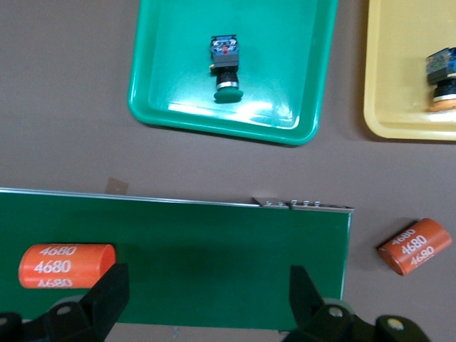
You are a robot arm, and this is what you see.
- What's the remaining forward stroke to the green tray at (283, 35) in centimetres? Leave out the unit.
= 24.3
- What's the remaining forward stroke to the orange cylinder at (50, 265) in centimetres? Leave out the unit.
= 10.4
- For the tool to point directly at the green tray at (283, 35), does it move up or down in the camera picture?
= up
- Could you tell me how far to the left or right the orange cylinder at (50, 265) is from the fingers in centimetres? Leave out the unit. Use signs: + is left.
= 16.6
- how much do we shift the wrist sideways to center the fingers on the green tray at (283, 35)
In centimetres, please. Leave out the unit. Positive means left.
= -8.8
